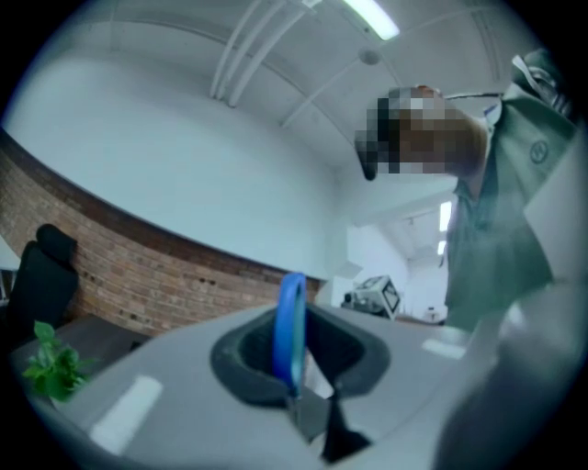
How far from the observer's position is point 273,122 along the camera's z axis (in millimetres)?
1309

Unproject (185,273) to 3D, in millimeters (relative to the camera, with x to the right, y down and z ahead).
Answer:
(-671, 232, 702)

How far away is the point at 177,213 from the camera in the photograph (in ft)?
2.104

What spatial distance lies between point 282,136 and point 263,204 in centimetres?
93.5

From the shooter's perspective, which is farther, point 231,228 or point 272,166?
point 272,166

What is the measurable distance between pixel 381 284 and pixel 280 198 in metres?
1.057

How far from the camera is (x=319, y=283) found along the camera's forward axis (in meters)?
1.415

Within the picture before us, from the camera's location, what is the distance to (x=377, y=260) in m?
2.293

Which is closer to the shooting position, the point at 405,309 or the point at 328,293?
the point at 328,293

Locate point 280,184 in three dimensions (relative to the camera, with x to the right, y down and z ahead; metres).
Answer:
(-0.127, -0.449, 1.185)

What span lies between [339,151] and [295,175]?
846 mm

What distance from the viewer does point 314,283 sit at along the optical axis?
137.3 centimetres

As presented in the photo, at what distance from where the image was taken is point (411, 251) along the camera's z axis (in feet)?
13.524

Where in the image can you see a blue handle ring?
(290, 321)

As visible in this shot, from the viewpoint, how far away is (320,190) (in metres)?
1.565

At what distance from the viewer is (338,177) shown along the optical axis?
1.886 metres

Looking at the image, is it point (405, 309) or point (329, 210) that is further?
point (405, 309)

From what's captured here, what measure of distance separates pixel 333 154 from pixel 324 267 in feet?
4.930
